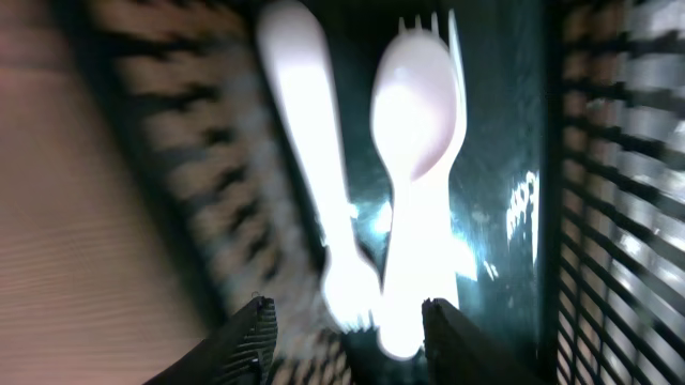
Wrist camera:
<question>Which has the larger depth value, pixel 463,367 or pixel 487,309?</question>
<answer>Measured from the camera, the farther of pixel 463,367 and pixel 487,309 is pixel 487,309.</answer>
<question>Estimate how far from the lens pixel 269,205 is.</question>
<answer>By my estimate, pixel 269,205 is 16.7 centimeters from the camera.</answer>
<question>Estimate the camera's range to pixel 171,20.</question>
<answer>In this image, the depth of pixel 171,20 is roughly 13.5 centimeters.</answer>
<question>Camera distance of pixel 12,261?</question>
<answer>From the viewpoint of this photo, pixel 12,261 is 19.7 centimeters away.</answer>
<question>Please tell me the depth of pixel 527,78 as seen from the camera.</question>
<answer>The distance from the camera to pixel 527,78 is 12.8 centimeters.</answer>
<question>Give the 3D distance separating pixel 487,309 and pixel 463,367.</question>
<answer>The distance of pixel 487,309 from pixel 463,367 is about 12.2 centimeters.</answer>
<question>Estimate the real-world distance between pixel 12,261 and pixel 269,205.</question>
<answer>The direct distance between pixel 12,261 and pixel 269,205 works out to 16.0 centimeters.</answer>
